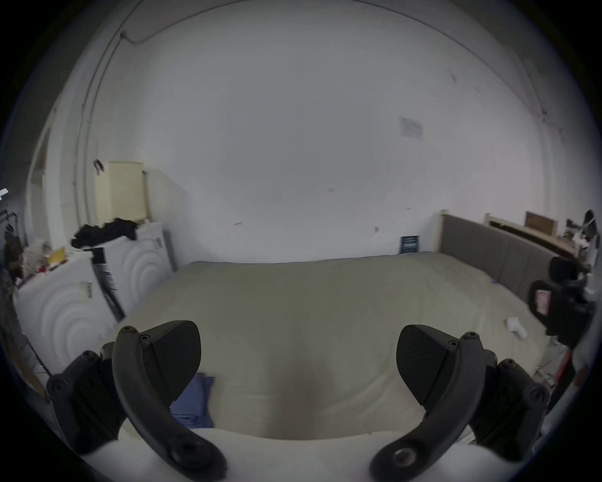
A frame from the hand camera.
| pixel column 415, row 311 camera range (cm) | 57.4 |
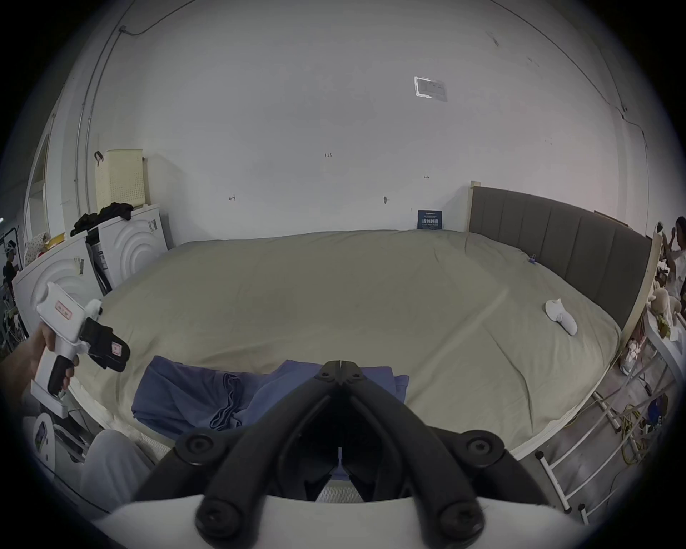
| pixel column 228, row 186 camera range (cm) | 109.8 |
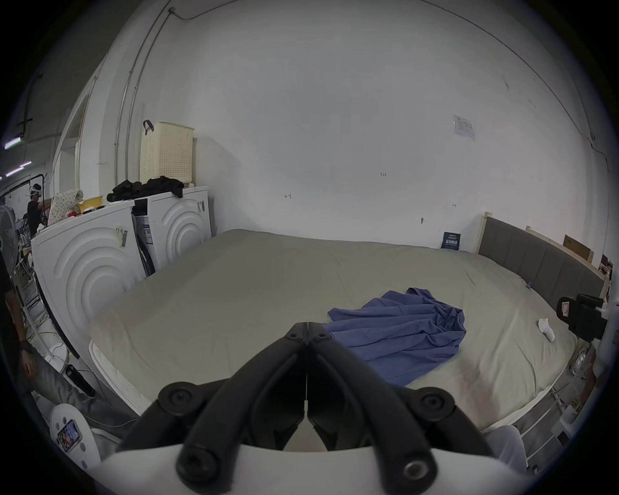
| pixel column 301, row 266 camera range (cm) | 79.0 |
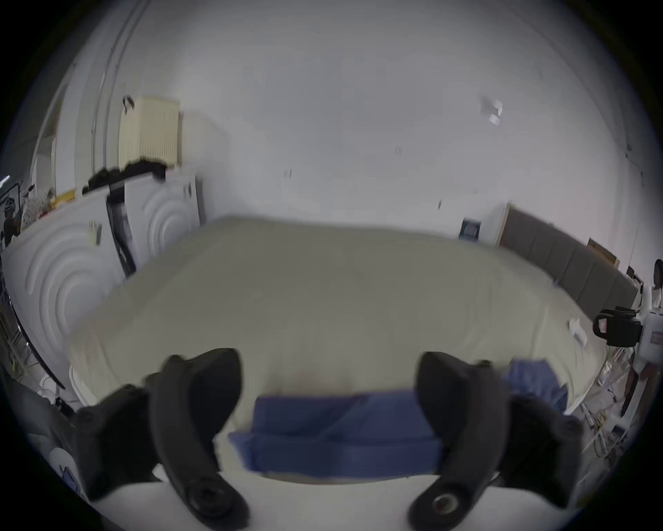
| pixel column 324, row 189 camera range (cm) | 111.1 |
